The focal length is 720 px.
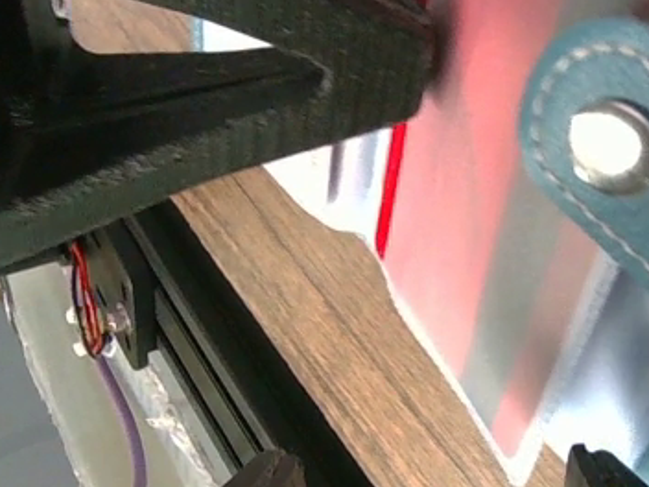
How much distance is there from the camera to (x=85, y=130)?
113 millimetres

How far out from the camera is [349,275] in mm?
173

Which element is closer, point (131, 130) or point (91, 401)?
point (131, 130)

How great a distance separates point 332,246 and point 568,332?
0.09 meters

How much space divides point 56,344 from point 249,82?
583mm

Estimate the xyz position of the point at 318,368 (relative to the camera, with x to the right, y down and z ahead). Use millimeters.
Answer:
(-1, 35, 204)

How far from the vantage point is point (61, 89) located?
122 millimetres

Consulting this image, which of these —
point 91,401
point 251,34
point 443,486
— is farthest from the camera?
point 91,401

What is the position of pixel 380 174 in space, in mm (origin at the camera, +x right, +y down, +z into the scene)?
(10, -12, 129)

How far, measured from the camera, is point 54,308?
0.58 m

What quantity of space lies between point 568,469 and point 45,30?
0.10 m

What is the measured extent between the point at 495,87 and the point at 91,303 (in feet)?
1.03

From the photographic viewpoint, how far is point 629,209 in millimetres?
66

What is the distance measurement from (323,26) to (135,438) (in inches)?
13.83

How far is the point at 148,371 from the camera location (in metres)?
0.36

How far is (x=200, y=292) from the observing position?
0.29m

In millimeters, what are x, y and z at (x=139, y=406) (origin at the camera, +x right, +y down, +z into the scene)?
(-97, 87, 401)

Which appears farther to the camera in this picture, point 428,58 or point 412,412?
point 412,412

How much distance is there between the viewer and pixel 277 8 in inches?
3.59

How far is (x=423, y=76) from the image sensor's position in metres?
0.10

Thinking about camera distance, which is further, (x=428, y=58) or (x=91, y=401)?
(x=91, y=401)

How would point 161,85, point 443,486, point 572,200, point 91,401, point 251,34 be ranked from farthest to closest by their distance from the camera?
1. point 91,401
2. point 443,486
3. point 161,85
4. point 251,34
5. point 572,200

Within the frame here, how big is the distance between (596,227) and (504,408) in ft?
0.14
